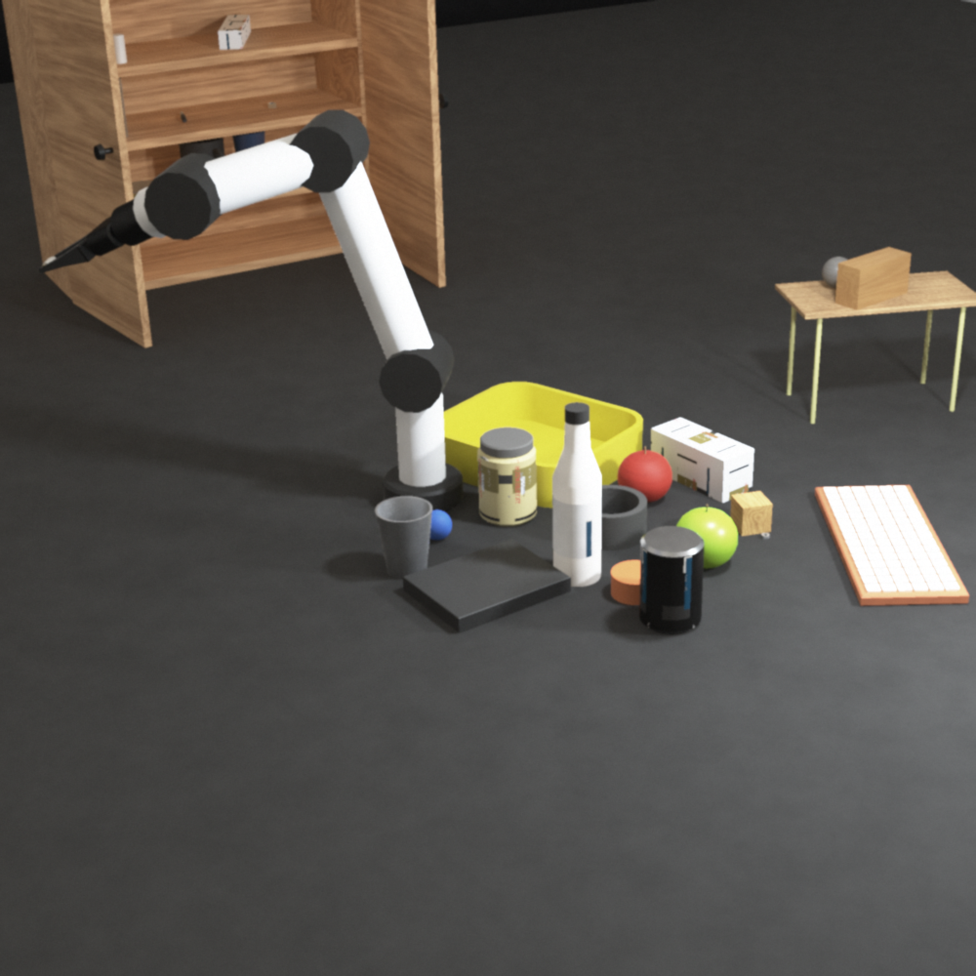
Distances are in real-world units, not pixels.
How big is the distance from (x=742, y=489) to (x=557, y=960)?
94.8 centimetres

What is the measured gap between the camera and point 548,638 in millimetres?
1884

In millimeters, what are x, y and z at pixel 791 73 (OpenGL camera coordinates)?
(883, 1207, -4651)

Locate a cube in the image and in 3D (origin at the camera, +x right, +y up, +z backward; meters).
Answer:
(751, 512), at (0.344, -0.033, -2.090)

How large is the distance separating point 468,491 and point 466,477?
28 mm

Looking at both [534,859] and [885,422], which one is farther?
[885,422]

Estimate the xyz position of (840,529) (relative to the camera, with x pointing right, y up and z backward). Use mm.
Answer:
(460, -54, -2080)

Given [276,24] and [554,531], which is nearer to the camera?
[554,531]

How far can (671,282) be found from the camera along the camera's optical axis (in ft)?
9.91

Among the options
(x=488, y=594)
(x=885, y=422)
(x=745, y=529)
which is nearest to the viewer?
(x=488, y=594)

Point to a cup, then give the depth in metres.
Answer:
(404, 534), 1.983 metres

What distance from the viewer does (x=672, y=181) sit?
365.2cm

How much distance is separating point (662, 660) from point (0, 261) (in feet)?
6.42

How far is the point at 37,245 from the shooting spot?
333.2 cm

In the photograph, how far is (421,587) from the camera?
1.96m

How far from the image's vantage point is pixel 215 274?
311.7cm

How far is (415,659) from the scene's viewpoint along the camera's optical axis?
6.074 ft

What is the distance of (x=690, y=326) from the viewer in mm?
2806

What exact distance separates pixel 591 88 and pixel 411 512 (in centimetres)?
279.0
